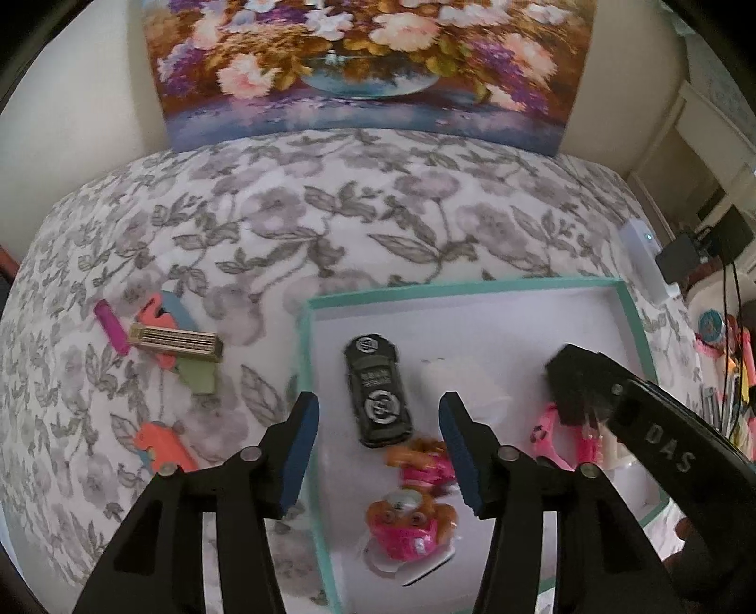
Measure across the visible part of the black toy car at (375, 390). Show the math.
Physical span: about 3.1 cm
Endpoints: (351, 395), (401, 385)
Span in pixels = sqrt((401 - 351)^2 + (395 - 385)^2) = 51 px
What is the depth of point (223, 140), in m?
0.32
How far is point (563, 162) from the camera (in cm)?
32.6
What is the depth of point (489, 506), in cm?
6.1
